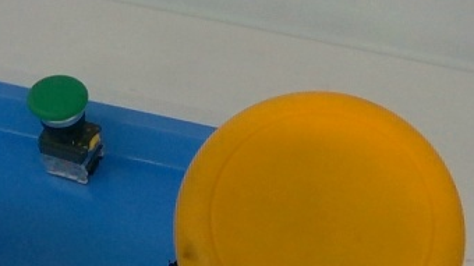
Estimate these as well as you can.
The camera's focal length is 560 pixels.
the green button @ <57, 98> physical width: 0.037 m.
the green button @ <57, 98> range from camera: 0.347 m.
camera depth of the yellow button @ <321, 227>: 0.069 m.
